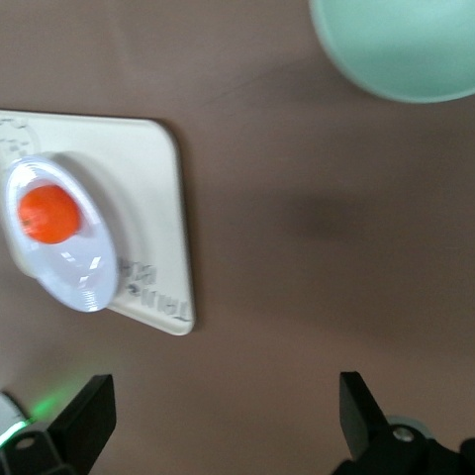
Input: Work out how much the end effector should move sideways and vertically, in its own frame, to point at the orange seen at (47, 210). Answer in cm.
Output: 24.0 centimeters left / 5.9 centimeters up
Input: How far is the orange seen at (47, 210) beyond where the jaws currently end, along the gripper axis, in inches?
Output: about 12.4 inches
